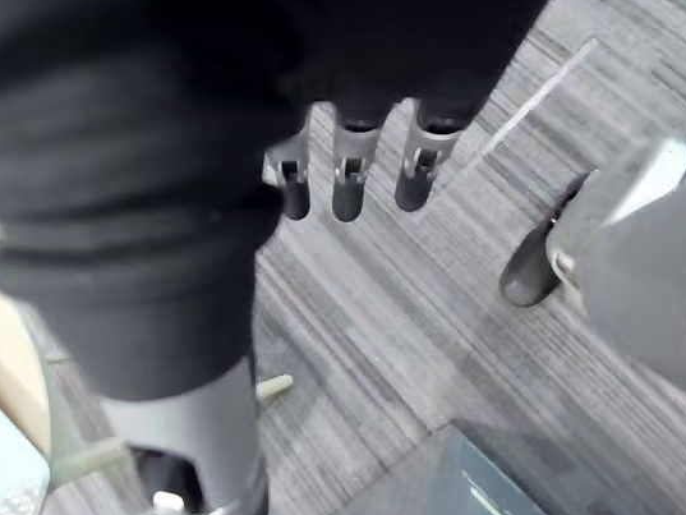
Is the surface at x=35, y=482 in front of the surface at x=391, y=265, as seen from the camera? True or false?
True.

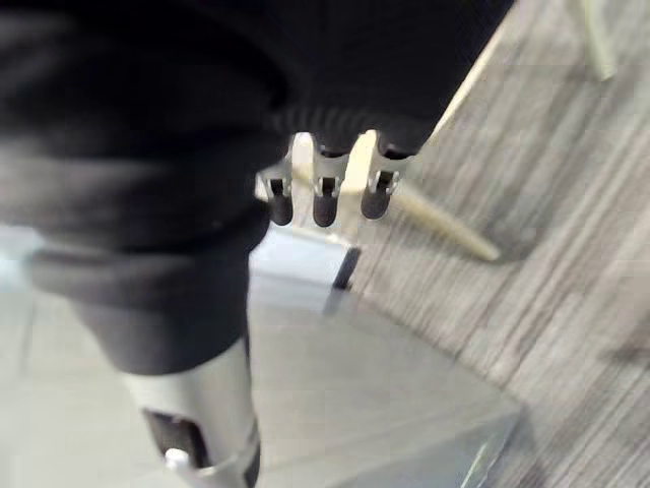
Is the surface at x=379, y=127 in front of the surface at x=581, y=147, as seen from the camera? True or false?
True.

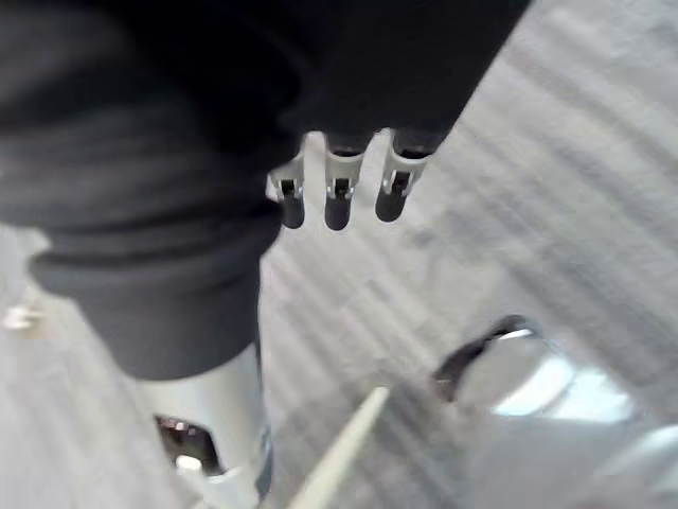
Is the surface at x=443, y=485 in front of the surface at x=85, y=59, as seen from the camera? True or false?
False.

